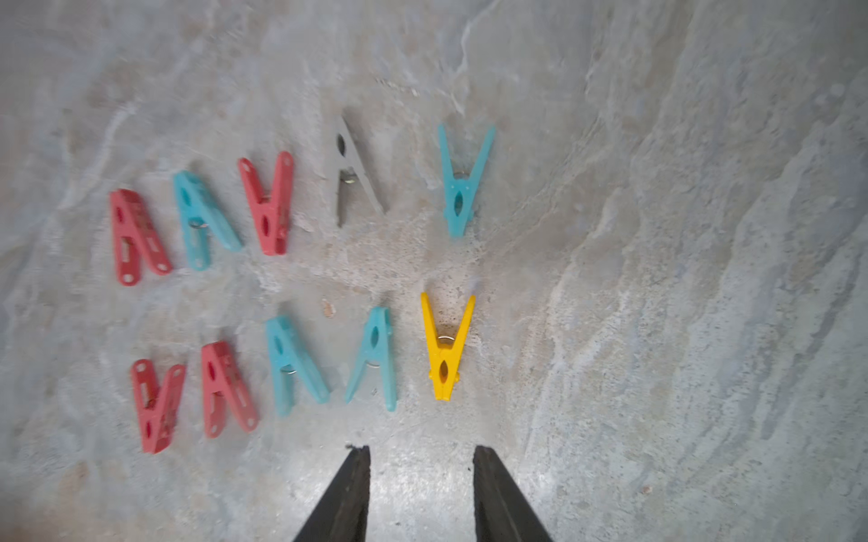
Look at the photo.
If pixel rows were numbered from the bottom of the photo upward, which of the yellow clothespin at (444, 347) or the teal clothespin at (462, 182) would sit on a lower-numbered row?
Answer: the yellow clothespin
With y growing downward, would a filter keeping objects whose y is greater than the y of the teal clothespin at (462, 182) keep the yellow clothespin at (444, 347)?
Answer: yes
